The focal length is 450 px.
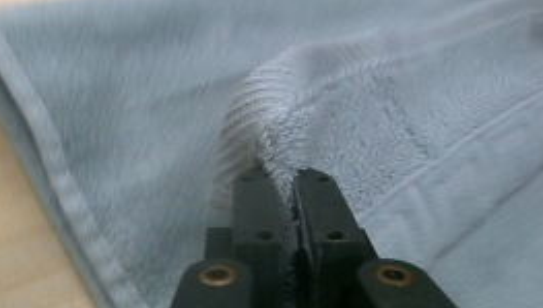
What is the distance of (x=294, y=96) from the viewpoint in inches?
5.30

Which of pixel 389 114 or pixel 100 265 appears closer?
pixel 100 265

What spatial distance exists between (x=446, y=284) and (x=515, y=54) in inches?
5.02

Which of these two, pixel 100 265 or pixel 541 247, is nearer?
pixel 100 265

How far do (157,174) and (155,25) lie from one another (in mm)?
63

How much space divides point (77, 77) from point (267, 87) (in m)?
0.07

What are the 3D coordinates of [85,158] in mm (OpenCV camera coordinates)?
(-61, 1, 143)

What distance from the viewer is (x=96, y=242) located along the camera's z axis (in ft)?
0.40

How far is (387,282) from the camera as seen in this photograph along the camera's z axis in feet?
0.23

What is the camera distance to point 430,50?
0.679 ft

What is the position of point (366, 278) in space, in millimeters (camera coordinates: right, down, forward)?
(15, 20, 71)

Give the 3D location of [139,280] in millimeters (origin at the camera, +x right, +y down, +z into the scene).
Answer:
(-37, 35, 122)

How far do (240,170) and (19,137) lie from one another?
0.249 feet

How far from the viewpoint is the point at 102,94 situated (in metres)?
0.16

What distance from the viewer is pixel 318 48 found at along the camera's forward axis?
0.17 metres

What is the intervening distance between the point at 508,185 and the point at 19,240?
0.20 metres

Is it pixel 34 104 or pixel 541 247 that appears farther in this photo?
pixel 541 247

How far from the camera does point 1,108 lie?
0.475ft

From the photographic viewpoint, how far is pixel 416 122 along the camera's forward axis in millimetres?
188

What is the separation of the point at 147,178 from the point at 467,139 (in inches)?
5.31

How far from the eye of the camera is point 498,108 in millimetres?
215
